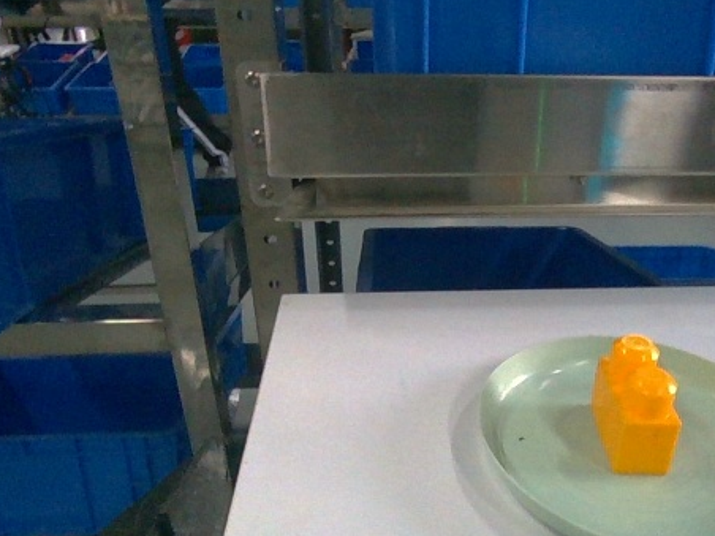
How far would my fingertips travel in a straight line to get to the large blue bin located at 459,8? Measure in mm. 403 mm away.
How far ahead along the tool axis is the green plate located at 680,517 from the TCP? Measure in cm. 15.7 cm forward.
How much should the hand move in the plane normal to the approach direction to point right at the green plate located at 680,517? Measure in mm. The gripper should go 121 mm right and 174 mm down.
